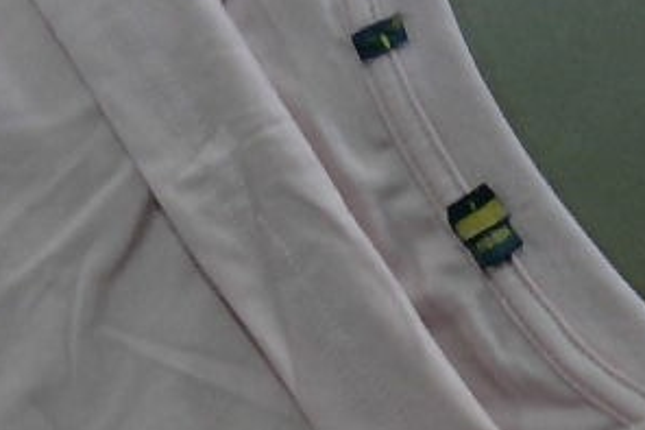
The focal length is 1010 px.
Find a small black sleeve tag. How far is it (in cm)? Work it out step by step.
Location: (378, 38)
Edges: (356, 49), (403, 26)
Size in pixels = √((403 - 356)² + (49 - 26)²) = 52 px
True size ≈ 1.2 cm
Distance = focal length · true size / size in pixels = 1010 · 1.2 / 52 = 23.3 cm
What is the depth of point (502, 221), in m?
0.229
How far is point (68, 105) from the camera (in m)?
0.251
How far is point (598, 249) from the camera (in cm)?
22.6
